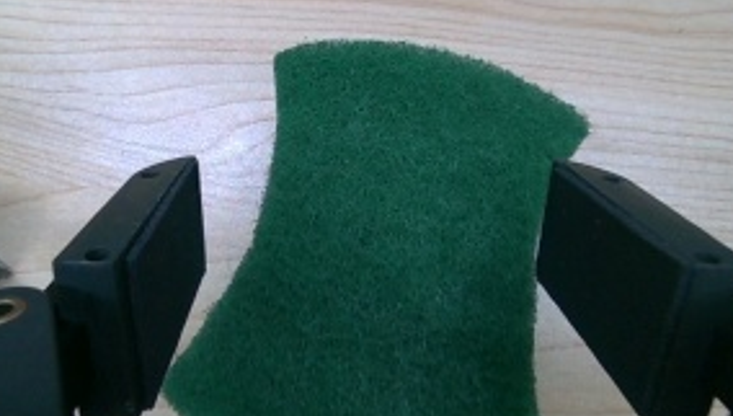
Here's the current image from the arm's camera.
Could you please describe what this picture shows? A green scouring pad with curved edges lies on a light wooden surface between the two black fingers of a gripper.
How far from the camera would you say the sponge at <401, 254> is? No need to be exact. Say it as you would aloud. twelve centimetres
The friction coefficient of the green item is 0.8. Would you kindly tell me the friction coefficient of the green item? The friction coefficient of the green item is 0.8.
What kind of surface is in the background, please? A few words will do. Light wood-grain surface
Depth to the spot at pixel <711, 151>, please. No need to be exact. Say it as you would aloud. sixteen centimetres
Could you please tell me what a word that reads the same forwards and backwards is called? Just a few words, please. A palindrome
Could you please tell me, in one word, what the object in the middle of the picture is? Sponge
